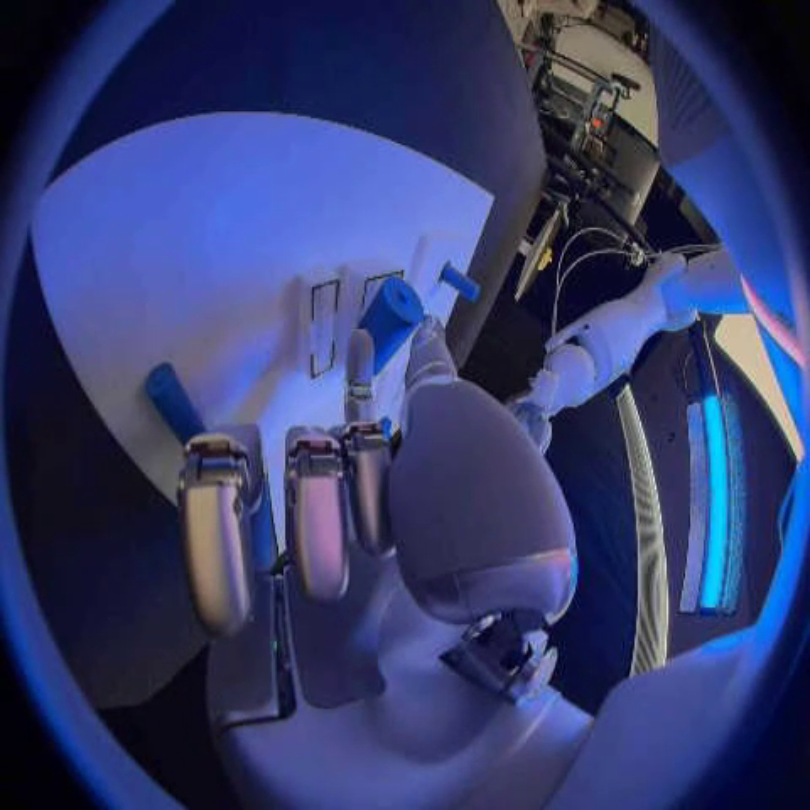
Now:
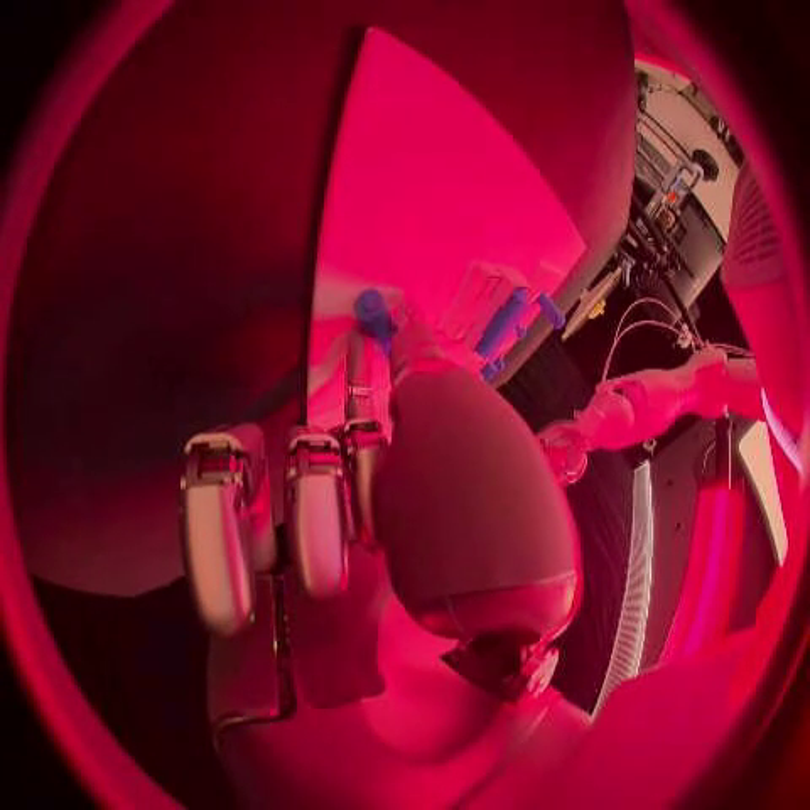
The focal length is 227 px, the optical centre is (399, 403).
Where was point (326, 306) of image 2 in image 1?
[129, 428]
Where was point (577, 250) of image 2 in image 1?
[483, 202]
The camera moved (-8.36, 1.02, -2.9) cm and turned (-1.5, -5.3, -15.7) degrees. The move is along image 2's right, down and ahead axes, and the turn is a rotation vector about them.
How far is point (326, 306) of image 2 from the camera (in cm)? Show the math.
In image 1: (129, 428)
Lens distortion: too large to triangulate
Estimated depth ≈ 9.9 cm
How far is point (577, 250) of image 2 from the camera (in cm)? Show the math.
In image 1: (483, 202)
Lens distortion: too large to triangulate
Estimated depth ≈ 24.4 cm
